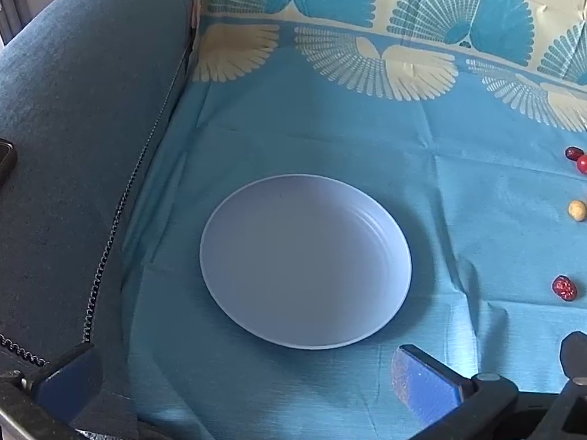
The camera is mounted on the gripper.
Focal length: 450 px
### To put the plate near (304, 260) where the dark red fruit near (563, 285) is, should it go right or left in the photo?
right

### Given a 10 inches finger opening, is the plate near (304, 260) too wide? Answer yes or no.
no

